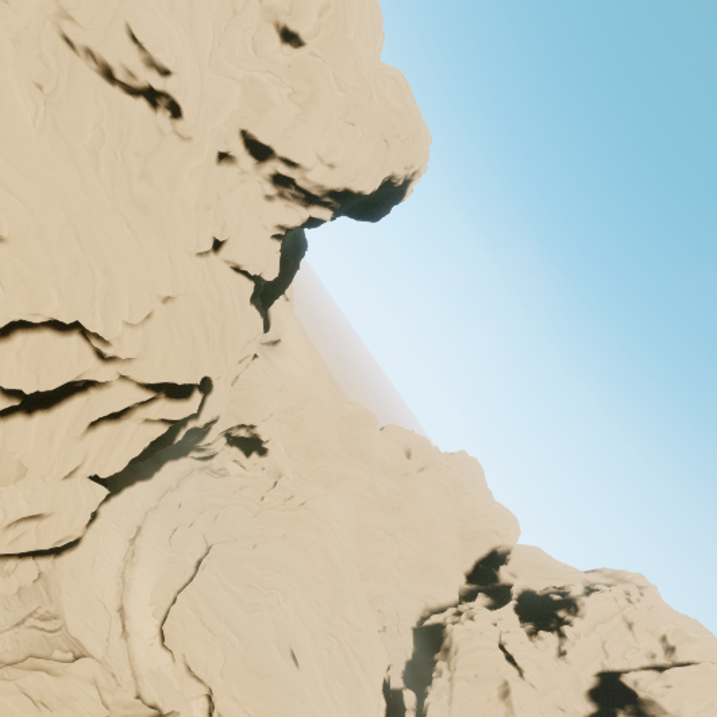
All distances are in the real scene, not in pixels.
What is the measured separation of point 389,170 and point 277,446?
189 feet

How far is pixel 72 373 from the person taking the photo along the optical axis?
25.2 metres

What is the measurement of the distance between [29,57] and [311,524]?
148ft

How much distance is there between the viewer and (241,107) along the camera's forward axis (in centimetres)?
2965

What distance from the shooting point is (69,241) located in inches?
951

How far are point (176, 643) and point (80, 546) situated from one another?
10.6 meters

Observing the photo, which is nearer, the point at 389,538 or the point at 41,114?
the point at 41,114

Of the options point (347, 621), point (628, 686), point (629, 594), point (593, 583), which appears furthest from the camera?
point (593, 583)

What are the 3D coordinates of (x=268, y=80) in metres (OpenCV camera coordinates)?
(-6.54, -20.27, 30.42)

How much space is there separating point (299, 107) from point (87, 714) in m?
38.3

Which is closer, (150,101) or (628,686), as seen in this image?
(150,101)

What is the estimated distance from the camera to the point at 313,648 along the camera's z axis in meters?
41.8

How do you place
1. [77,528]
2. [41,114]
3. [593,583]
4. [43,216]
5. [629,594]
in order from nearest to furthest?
[43,216] → [41,114] → [77,528] → [629,594] → [593,583]

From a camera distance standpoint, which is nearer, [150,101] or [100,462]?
[150,101]

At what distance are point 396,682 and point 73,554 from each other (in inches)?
1853

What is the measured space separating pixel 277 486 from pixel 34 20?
47452mm

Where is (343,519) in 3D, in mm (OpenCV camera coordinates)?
(-1645, 18794, 52678)

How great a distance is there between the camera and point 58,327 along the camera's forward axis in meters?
24.4

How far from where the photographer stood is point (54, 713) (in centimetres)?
2201

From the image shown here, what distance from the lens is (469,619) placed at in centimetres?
6378

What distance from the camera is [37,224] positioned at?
22.8 m

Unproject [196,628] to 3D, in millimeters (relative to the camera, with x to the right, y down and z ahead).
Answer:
(-12951, 21562, 36997)

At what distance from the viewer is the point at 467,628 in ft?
197
